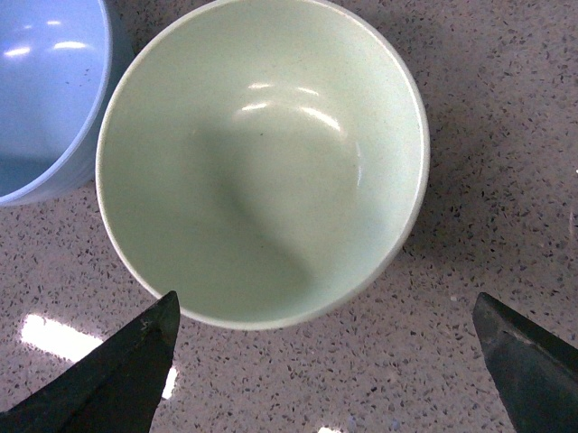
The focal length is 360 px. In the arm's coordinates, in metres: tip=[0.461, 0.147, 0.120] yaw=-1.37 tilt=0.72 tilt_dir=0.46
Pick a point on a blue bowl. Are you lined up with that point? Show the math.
Blue bowl: at (67, 53)
Where the gripper would land if lowered straight down: (327, 297)
Offset right in the image ≈ -0.171 m
Offset up in the image ≈ 0.144 m
Image right, in the arm's axes = (cos(yaw), sin(yaw)) = (cos(-1.37), sin(-1.37)) = (0.199, -0.980)
Image up, in the arm's axes = (-sin(yaw), cos(yaw)) = (0.980, 0.199)
Move = offset right × image right + offset up × image up = -0.171 × (0.199, -0.980) + 0.144 × (0.980, 0.199) = (0.107, 0.196) m
New position = tip + move = (0.461, 0.147) + (0.107, 0.196) = (0.568, 0.343) m
Length of the move = √(0.107² + 0.196²) = 0.223 m
Lined up (within 0.02 m)? 0.223 ≥ 0.02, so no
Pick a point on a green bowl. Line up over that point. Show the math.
Green bowl: at (264, 155)
Where the gripper would land if lowered straight down: (327, 297)
Offset right in the image ≈ -0.041 m
Offset up in the image ≈ 0.073 m
Image right, in the arm's axes = (cos(yaw), sin(yaw)) = (cos(-1.37), sin(-1.37)) = (0.199, -0.980)
Image up, in the arm's axes = (-sin(yaw), cos(yaw)) = (0.980, 0.199)
Move = offset right × image right + offset up × image up = -0.041 × (0.199, -0.980) + 0.073 × (0.980, 0.199) = (0.063, 0.055) m
New position = tip + move = (0.461, 0.147) + (0.063, 0.055) = (0.524, 0.202) m
Length of the move = √(0.063² + 0.055²) = 0.084 m
Lined up before the move (within 0.02 m)? 0.084 ≥ 0.02, so no
